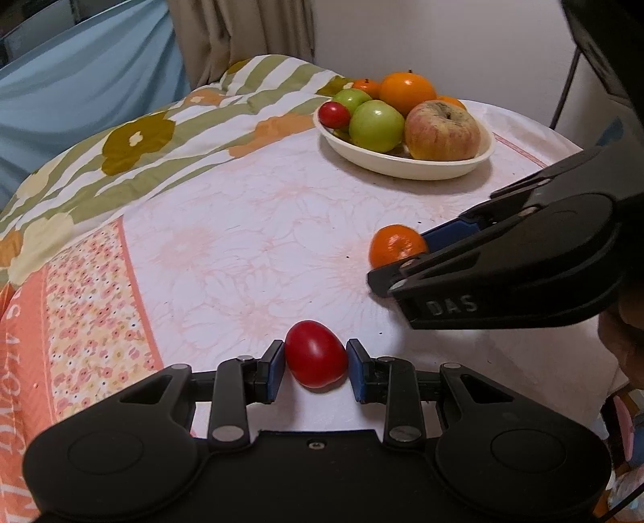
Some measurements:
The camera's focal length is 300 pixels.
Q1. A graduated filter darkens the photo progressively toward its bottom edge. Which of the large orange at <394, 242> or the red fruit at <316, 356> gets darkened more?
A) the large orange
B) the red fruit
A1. B) the red fruit

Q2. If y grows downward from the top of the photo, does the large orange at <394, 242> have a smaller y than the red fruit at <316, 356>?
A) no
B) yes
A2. B) yes

